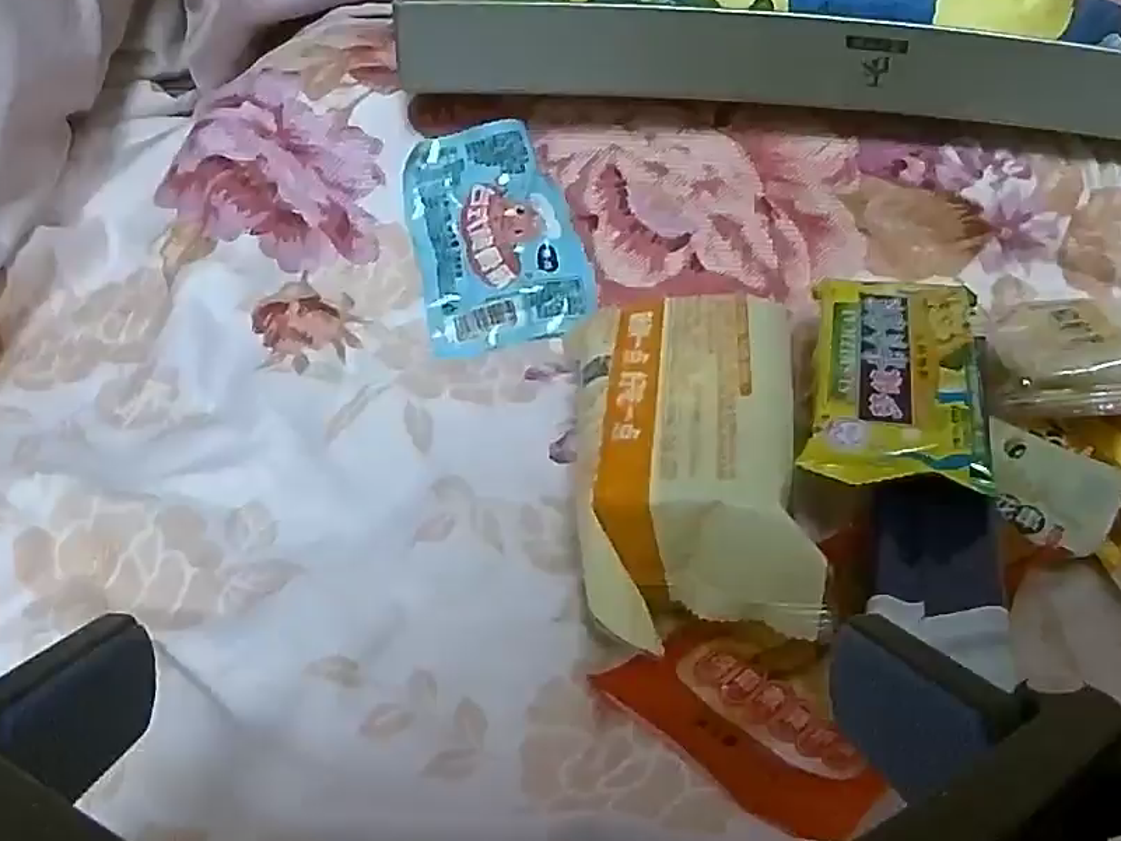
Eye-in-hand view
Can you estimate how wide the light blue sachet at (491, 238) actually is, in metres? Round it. About 0.06 metres across.
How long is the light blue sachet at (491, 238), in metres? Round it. 0.09 metres end to end.
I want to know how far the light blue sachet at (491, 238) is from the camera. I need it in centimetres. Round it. Around 40 centimetres.
